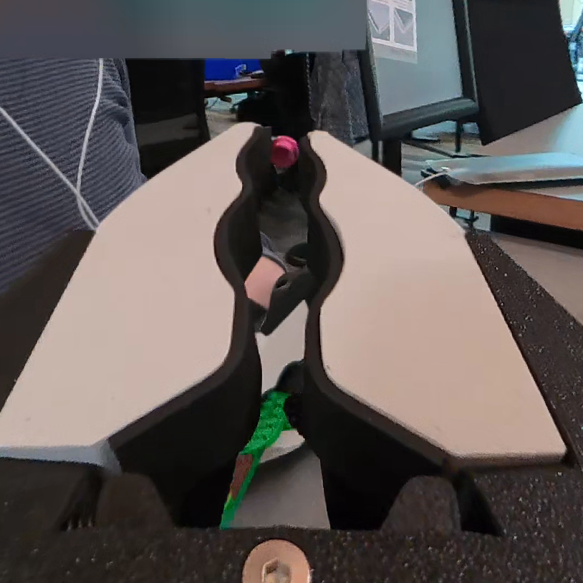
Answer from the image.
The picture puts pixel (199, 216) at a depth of 9.6 centimeters.
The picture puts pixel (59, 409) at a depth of 7.0 centimeters.
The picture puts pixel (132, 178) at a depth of 43.4 centimeters.
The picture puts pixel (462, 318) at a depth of 8.2 centimeters.
